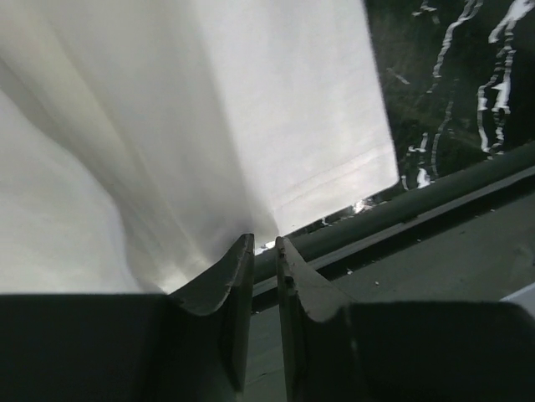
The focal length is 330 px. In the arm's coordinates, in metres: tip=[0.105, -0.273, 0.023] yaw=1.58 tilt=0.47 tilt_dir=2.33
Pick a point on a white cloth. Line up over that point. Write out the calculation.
White cloth: at (251, 109)
Where the gripper would land: (253, 227)
Gap right in the picture ≈ 0.000 m
Gap up in the picture ≈ 0.058 m
Picture right, in the arm's axes = (cos(yaw), sin(yaw)) = (cos(1.58), sin(1.58)) = (-0.009, 1.000)
Picture up, in the arm's axes = (-sin(yaw), cos(yaw)) = (-1.000, -0.009)
Move = gap right × picture right + gap up × picture up = 0.000 × (-0.009, 1.000) + 0.058 × (-1.000, -0.009) = (-0.058, -0.001) m
Goal = tip + move = (0.105, -0.273) + (-0.058, -0.001) = (0.047, -0.274) m
Distance to move = √((-0.058)² + (-0.001)²) = 0.058 m
Already lined up (within 0.02 m)? 0.058 ≥ 0.02, so no
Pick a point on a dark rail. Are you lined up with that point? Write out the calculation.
Dark rail: at (418, 201)
Where the gripper would land: (253, 227)
Gap right in the picture ≈ 0.101 m
Gap up in the picture ≈ -0.004 m
Picture right, in the arm's axes = (cos(yaw), sin(yaw)) = (cos(1.58), sin(1.58)) = (-0.009, 1.000)
Picture up, in the arm's axes = (-sin(yaw), cos(yaw)) = (-1.000, -0.009)
Move = gap right × picture right + gap up × picture up = 0.101 × (-0.009, 1.000) + (-0.004) × (-1.000, -0.009) = (0.003, 0.101) m
Goal = tip + move = (0.105, -0.273) + (0.003, 0.101) = (0.108, -0.172) m
Distance to move = √(0.003² + 0.101²) = 0.101 m
Lined up (within 0.02 m)? 0.101 ≥ 0.02, so no
